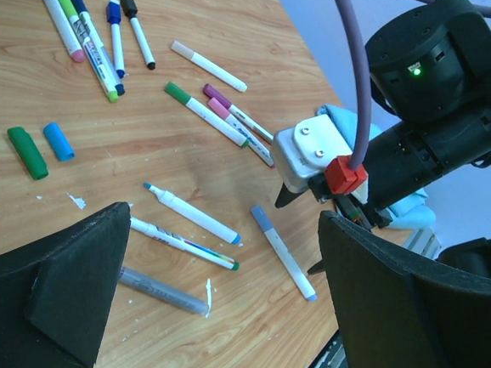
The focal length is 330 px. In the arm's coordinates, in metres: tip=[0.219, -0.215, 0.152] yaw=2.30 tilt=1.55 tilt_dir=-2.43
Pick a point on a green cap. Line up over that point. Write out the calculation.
Green cap: at (171, 87)
Spot straight below the gripper: (105, 294)
Error right in the image: about 0.012 m
Error up in the image: about 0.233 m
Image right, in the arm's axes = (cos(yaw), sin(yaw)) = (cos(2.30), sin(2.30)) = (-0.666, 0.746)
Image up, in the arm's axes = (-sin(yaw), cos(yaw)) = (-0.746, -0.666)
Move = error right * image right + error up * image up = 0.012 * (-0.666, 0.746) + 0.233 * (-0.746, -0.666) = (-0.182, -0.146) m
Goal = tip + move = (0.219, -0.215) + (-0.182, -0.146) = (0.037, -0.361) m
Distance to move = sqrt((-0.182)^2 + (-0.146)^2) = 0.233 m
Lined up before moving (within 0.02 m)? 0.233 >= 0.02, so no
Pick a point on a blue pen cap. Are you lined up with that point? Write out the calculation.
Blue pen cap: at (53, 134)
Spot straight below the gripper: (105, 294)
Error right in the image: about -0.075 m
Error up in the image: about 0.106 m
Image right, in the arm's axes = (cos(yaw), sin(yaw)) = (cos(2.30), sin(2.30)) = (-0.666, 0.746)
Image up, in the arm's axes = (-sin(yaw), cos(yaw)) = (-0.746, -0.666)
Move = error right * image right + error up * image up = -0.075 * (-0.666, 0.746) + 0.106 * (-0.746, -0.666) = (-0.029, -0.127) m
Goal = tip + move = (0.219, -0.215) + (-0.029, -0.127) = (0.190, -0.342) m
Distance to move = sqrt((-0.029)^2 + (-0.127)^2) = 0.130 m
Lined up (within 0.02 m)? 0.130 >= 0.02, so no
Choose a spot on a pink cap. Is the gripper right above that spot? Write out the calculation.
Pink cap: at (216, 106)
Spot straight below the gripper: (105, 294)
Error right in the image: about 0.076 m
Error up in the image: about 0.249 m
Image right, in the arm's axes = (cos(yaw), sin(yaw)) = (cos(2.30), sin(2.30)) = (-0.666, 0.746)
Image up, in the arm's axes = (-sin(yaw), cos(yaw)) = (-0.746, -0.666)
Move = error right * image right + error up * image up = 0.076 * (-0.666, 0.746) + 0.249 * (-0.746, -0.666) = (-0.236, -0.109) m
Goal = tip + move = (0.219, -0.215) + (-0.236, -0.109) = (-0.017, -0.324) m
Distance to move = sqrt((-0.236)^2 + (-0.109)^2) = 0.260 m
Lined up (within 0.02 m)? 0.260 >= 0.02, so no
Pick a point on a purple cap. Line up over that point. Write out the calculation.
Purple cap: at (208, 90)
Spot straight below the gripper: (105, 294)
Error right in the image: about 0.061 m
Error up in the image: about 0.266 m
Image right, in the arm's axes = (cos(yaw), sin(yaw)) = (cos(2.30), sin(2.30)) = (-0.666, 0.746)
Image up, in the arm's axes = (-sin(yaw), cos(yaw)) = (-0.746, -0.666)
Move = error right * image right + error up * image up = 0.061 * (-0.666, 0.746) + 0.266 * (-0.746, -0.666) = (-0.239, -0.132) m
Goal = tip + move = (0.219, -0.215) + (-0.239, -0.132) = (-0.020, -0.347) m
Distance to move = sqrt((-0.239)^2 + (-0.132)^2) = 0.273 m
Lined up before moving (within 0.02 m)? 0.273 >= 0.02, so no
